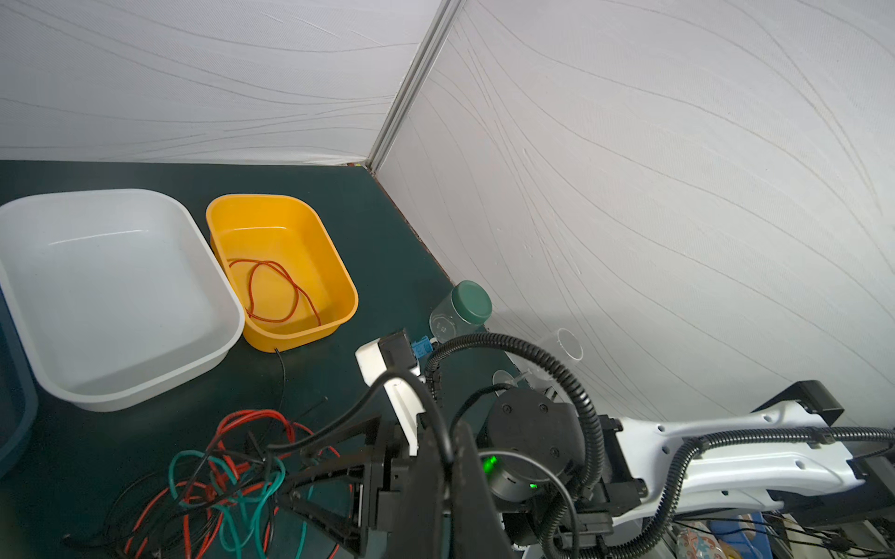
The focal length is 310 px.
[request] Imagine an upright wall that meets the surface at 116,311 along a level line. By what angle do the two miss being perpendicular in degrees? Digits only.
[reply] 1
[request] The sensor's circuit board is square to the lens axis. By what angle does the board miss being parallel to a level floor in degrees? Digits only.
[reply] 53
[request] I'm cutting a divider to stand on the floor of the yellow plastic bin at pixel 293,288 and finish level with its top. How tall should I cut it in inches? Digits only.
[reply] 2.4
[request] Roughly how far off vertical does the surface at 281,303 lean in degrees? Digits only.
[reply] 89
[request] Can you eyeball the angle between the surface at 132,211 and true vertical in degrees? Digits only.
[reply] 10
